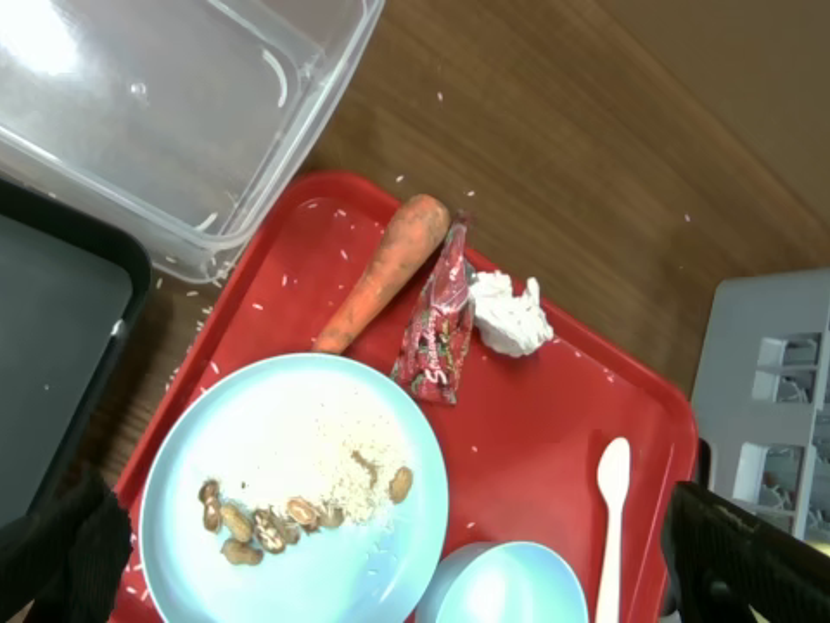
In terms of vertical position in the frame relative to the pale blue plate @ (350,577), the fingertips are further up.
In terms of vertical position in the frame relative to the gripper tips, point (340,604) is further down.
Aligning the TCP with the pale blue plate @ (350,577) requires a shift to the left.
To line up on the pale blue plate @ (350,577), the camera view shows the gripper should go down.
